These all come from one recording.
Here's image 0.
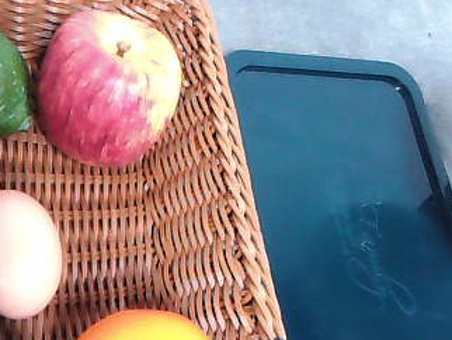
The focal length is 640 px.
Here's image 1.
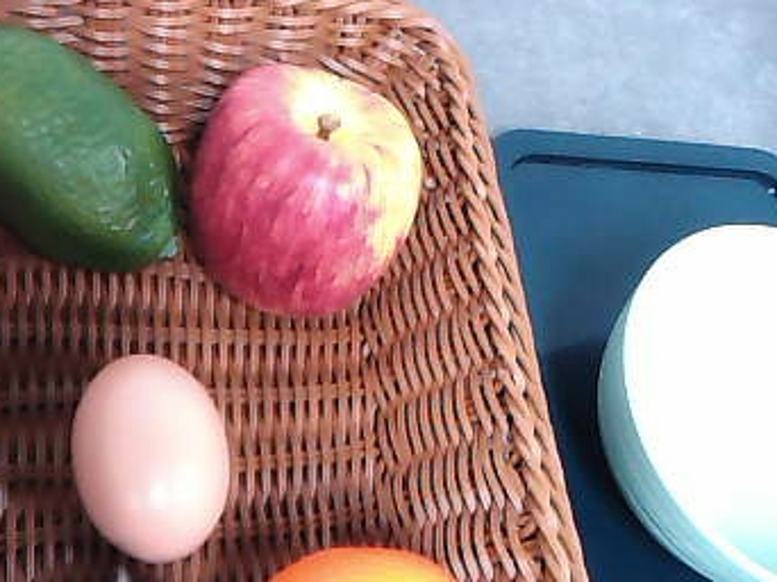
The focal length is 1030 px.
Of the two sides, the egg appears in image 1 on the left.
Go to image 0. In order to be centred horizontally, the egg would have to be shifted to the right.
